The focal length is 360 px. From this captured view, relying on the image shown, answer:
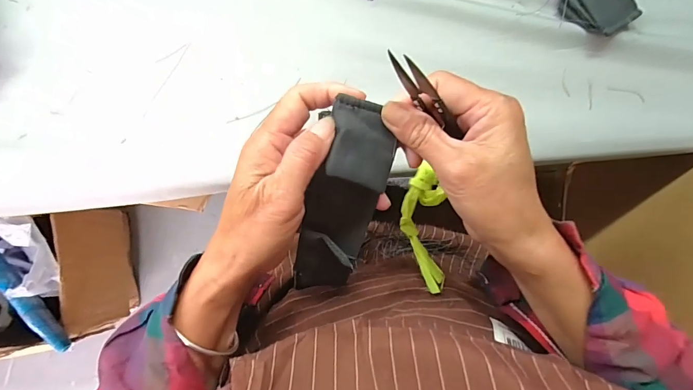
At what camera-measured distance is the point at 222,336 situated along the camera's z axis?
245 mm

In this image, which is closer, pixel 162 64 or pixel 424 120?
pixel 424 120

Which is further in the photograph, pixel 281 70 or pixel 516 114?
pixel 281 70

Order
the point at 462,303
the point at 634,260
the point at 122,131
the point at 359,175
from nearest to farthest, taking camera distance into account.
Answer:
1. the point at 359,175
2. the point at 462,303
3. the point at 122,131
4. the point at 634,260

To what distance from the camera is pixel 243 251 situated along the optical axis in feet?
0.680

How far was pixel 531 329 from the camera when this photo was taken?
11.34 inches

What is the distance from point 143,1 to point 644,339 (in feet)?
1.559

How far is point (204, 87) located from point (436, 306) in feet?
0.920

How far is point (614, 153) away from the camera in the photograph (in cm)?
32.1

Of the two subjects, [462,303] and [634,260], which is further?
[634,260]

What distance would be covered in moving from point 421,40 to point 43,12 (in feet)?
1.192

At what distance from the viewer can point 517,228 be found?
204 millimetres

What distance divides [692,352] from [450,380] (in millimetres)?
161

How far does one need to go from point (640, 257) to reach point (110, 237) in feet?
3.607

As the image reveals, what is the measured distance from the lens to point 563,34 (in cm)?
31.8

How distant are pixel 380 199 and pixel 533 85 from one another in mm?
201

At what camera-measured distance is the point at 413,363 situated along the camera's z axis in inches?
7.36

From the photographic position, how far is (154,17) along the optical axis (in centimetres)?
34.1

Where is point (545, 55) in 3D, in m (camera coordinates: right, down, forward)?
(0.178, -0.125, 0.324)

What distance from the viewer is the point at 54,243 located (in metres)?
0.811

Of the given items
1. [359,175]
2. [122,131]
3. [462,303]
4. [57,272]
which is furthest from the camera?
[57,272]

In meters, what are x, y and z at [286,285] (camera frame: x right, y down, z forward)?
(-0.057, 0.086, 0.344)

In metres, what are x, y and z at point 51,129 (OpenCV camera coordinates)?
(-0.275, -0.061, 0.337)
